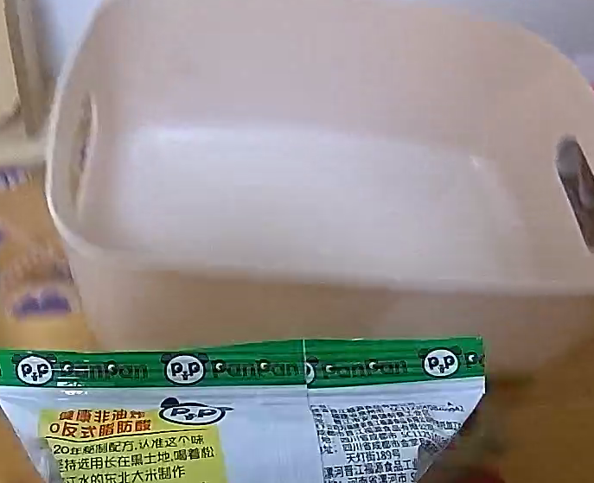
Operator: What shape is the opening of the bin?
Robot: It is roughly rectangular with rounded corners.
Operator: What's the camera-distance offset of the beige bin near (321, 187) beyond the upright white snack bag near (234, 464)?
Robot: 28.3 centimetres
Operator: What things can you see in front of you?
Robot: I can see a snack packet with printed text and an empty plastic bin on a patterned surface.
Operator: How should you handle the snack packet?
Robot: Grip it gently to avoid crushing the contents.
